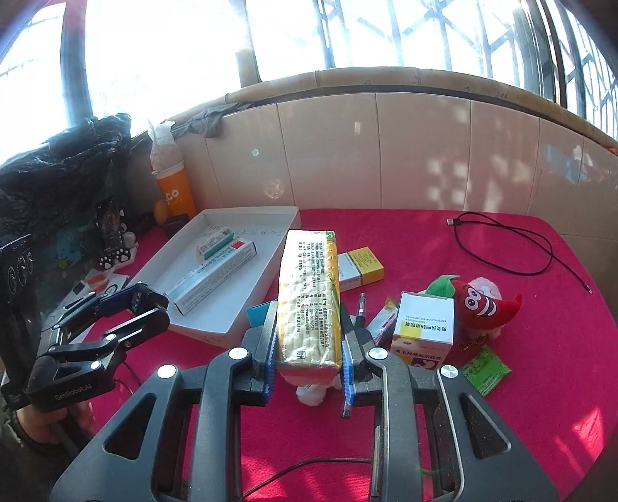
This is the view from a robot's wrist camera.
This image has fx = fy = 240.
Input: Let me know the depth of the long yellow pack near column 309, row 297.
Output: Approximately 4.0 inches
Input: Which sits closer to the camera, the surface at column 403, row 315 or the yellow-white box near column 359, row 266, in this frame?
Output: The surface at column 403, row 315
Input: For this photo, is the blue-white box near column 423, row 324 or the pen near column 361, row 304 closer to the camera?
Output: The blue-white box
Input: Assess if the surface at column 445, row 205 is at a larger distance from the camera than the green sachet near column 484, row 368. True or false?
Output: True
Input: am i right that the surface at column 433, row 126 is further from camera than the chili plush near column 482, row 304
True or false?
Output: True
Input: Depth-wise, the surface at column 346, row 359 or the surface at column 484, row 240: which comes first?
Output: The surface at column 346, row 359
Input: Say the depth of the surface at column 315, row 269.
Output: Approximately 4.4 inches
